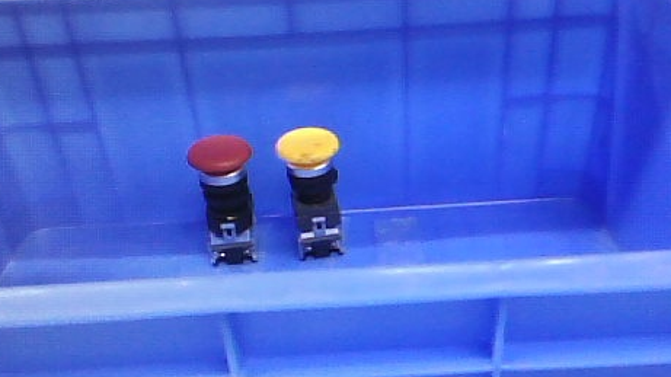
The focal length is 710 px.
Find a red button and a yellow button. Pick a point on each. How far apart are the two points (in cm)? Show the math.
Red button: pixel (221, 156), depth ≈ 43.6 cm
Yellow button: pixel (309, 149), depth ≈ 43.6 cm
Offset in the image plane ≈ 5.3 cm
Depth offset = 43.6 − 43.6 = 0.0 cm
Distance = √(offset in the image plane² + depth offset²) = √(5.3² + 0.0²) = 5.3 cm
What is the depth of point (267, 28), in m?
0.44
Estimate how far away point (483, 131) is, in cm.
48.9
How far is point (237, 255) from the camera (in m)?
0.47
